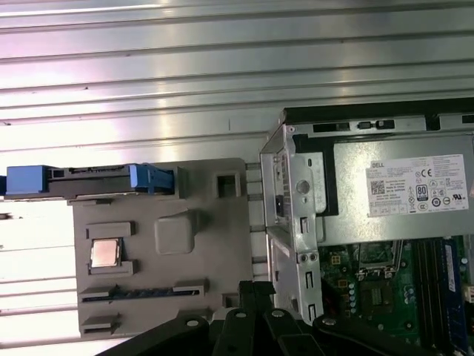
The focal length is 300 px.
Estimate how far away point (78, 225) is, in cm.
36.3
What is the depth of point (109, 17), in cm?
38.5
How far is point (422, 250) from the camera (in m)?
0.36
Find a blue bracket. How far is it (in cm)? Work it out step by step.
Pixel: (152, 178)
Opposite edges: (151, 165), (151, 193)
Apparent span = 193 − 165 = 28 px
Physical span ≈ 2.4 cm
Depth = focal length × physical span / apparent span = 300 × 2.4 / 28 = 25.7 cm
